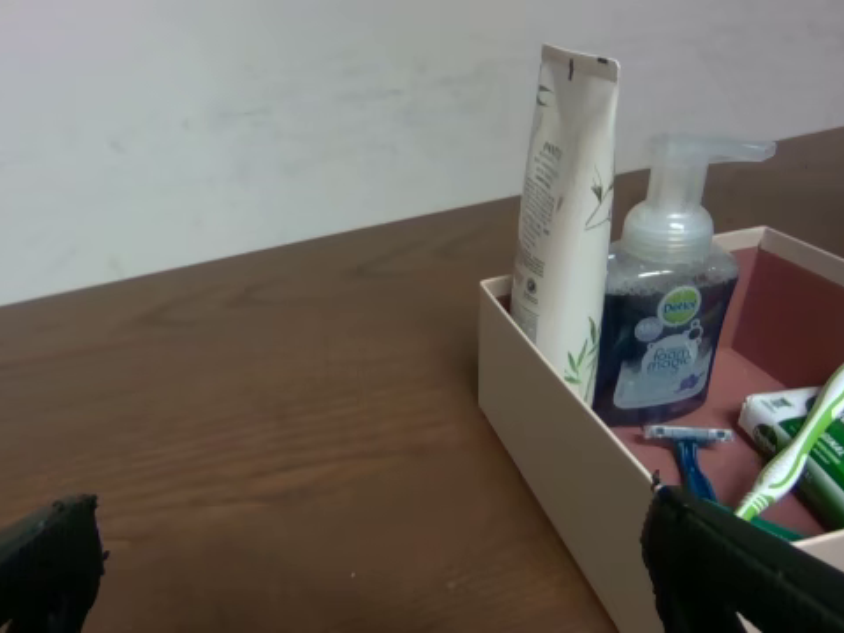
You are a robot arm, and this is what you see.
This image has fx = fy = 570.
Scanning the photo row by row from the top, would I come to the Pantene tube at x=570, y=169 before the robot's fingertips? Yes.
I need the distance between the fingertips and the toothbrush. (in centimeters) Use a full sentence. The straight-line distance between the gripper tips and the toothbrush is 26.9 cm.
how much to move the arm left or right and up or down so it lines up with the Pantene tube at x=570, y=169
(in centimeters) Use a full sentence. The planar move that aligns the end effector with the Pantene tube is 8.9 cm right and 2.2 cm up.
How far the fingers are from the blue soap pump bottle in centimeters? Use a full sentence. From the end effector fingertips to the blue soap pump bottle it is 25.6 cm.
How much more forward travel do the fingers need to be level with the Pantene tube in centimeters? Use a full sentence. The axial distance from the jaws to the Pantene tube is 17.4 cm.
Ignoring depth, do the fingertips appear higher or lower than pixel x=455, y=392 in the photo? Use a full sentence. The fingertips are lower in the photo.
